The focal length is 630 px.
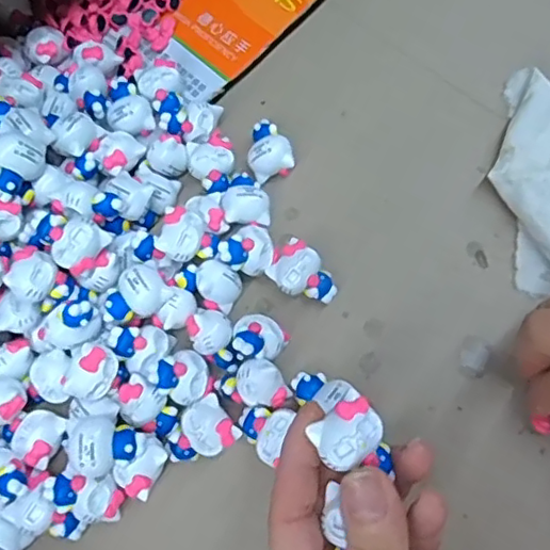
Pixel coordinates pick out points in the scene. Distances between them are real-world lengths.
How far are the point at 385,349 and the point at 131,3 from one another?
0.845ft

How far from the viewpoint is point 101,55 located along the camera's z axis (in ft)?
1.16

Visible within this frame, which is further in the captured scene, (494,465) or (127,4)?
(127,4)

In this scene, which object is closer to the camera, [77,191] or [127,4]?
[77,191]

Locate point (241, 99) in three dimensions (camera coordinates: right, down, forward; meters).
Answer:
(-0.020, -0.105, 0.371)

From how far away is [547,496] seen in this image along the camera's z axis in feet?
0.94

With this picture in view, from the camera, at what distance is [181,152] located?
34.6 cm

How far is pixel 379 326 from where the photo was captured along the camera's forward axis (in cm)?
32.2

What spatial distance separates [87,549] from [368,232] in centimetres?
21.0

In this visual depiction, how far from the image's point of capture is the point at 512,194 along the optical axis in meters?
0.32

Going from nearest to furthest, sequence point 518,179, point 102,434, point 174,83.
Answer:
1. point 102,434
2. point 518,179
3. point 174,83

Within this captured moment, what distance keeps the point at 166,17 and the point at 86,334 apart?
202 mm

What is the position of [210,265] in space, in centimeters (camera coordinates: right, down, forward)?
(-3.2, -0.5, 31.6)

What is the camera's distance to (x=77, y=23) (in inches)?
14.81

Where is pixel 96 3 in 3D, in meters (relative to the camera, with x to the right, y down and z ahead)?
(-0.111, -0.168, 0.381)

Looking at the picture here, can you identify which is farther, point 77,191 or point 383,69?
point 383,69

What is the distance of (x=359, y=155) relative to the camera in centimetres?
35.5

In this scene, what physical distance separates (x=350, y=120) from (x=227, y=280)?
4.85 inches

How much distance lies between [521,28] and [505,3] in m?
0.02

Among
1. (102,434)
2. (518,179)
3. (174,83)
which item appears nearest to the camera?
(102,434)

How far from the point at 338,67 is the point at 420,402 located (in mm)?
198

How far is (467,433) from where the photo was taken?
0.981 ft

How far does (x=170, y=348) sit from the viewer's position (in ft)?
1.04
